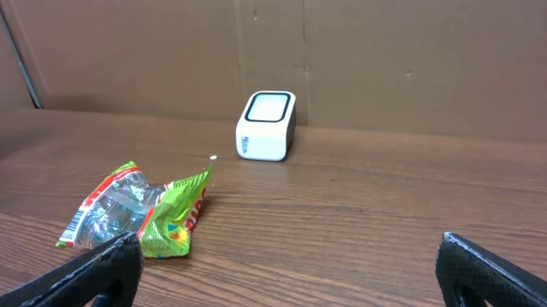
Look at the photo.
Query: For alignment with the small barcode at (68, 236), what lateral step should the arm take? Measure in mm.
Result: 239 left
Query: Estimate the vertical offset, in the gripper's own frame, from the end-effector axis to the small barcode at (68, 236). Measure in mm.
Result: 163 down
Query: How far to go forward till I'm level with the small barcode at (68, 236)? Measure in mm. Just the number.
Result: 179
